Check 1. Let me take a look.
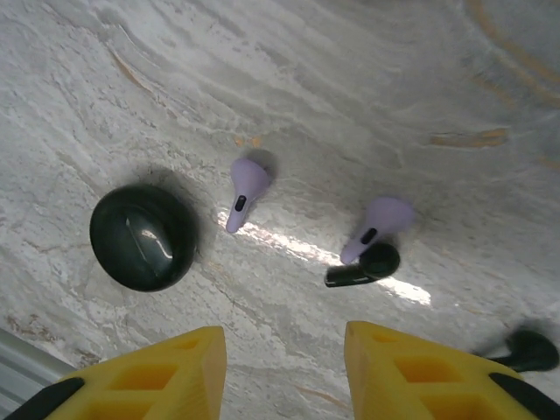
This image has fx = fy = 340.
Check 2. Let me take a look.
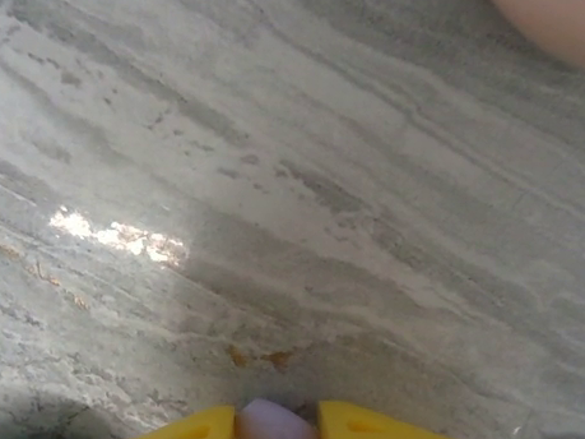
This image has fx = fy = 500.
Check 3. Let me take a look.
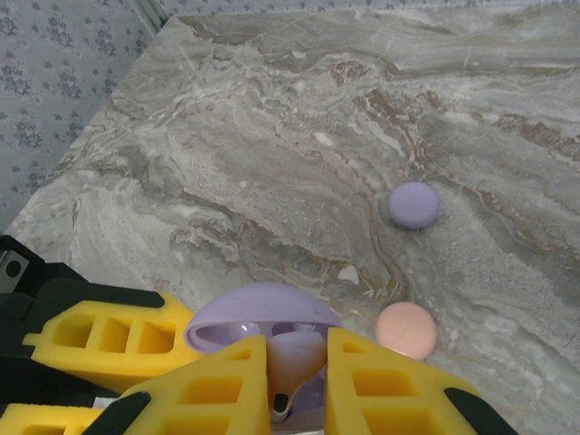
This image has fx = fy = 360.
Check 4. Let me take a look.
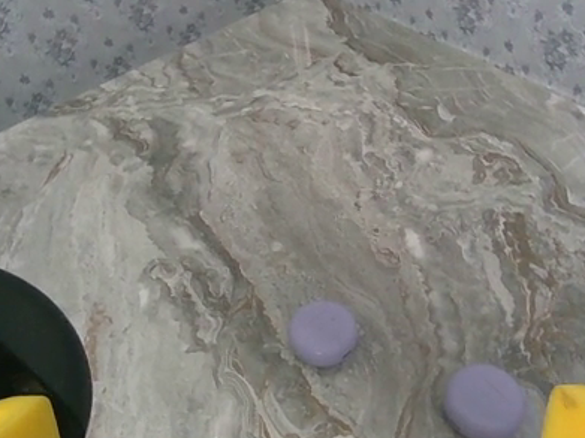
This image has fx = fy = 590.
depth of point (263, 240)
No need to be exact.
Roughly 50 centimetres

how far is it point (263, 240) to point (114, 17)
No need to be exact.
Roughly 41 centimetres

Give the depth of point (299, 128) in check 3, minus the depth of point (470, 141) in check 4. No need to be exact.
-10 centimetres

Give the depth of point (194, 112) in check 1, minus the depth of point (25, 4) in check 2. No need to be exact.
7 centimetres

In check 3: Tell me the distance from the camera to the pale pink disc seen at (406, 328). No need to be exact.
Roughly 29 centimetres

